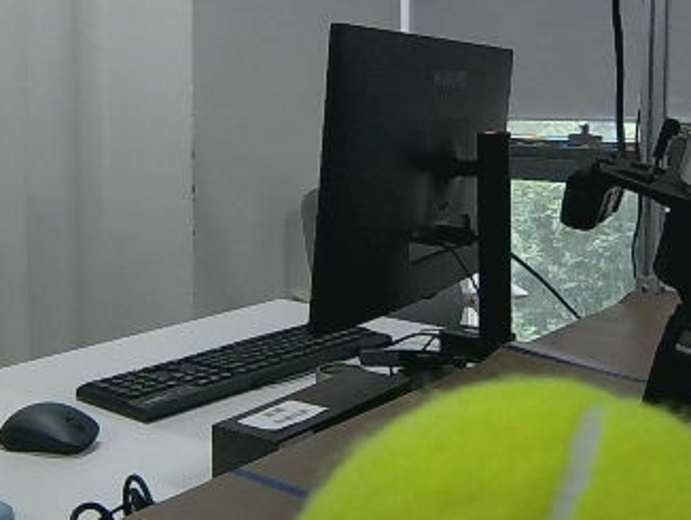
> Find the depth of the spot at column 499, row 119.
Depth: 135.2 centimetres.
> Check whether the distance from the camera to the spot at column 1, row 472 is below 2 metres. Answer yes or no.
Yes
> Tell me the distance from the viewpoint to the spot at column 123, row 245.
Roughly 255.9 centimetres.
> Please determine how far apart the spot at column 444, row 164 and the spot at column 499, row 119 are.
approx 19.5 centimetres
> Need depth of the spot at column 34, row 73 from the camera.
That's 245.1 centimetres.
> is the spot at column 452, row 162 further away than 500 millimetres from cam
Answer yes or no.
Yes
